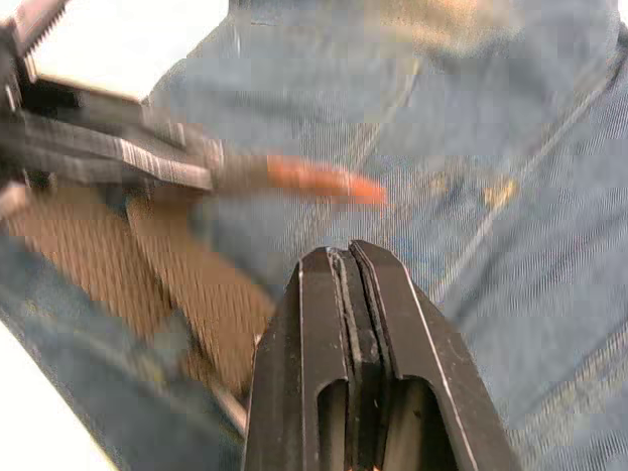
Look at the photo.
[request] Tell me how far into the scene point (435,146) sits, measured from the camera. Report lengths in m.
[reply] 0.234 m
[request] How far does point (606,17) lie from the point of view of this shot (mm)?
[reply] 264 mm
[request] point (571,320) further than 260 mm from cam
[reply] no
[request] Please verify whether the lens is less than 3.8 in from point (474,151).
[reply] no
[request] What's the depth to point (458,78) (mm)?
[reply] 260 mm
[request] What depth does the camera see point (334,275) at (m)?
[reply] 0.076 m
